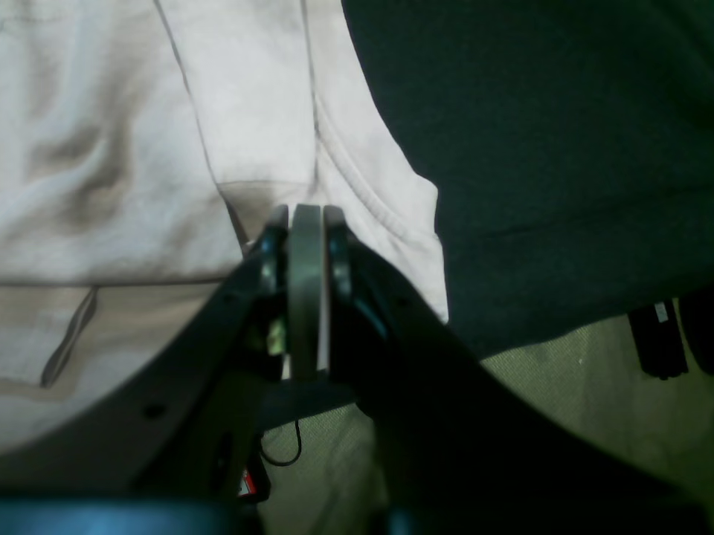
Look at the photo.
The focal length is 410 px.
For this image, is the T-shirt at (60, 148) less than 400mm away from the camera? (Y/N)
Y.
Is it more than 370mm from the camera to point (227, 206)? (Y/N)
N.
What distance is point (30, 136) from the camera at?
166mm.
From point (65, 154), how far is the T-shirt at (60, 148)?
3mm.
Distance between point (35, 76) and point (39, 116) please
18mm.
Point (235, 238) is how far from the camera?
179mm.
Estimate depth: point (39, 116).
166mm.
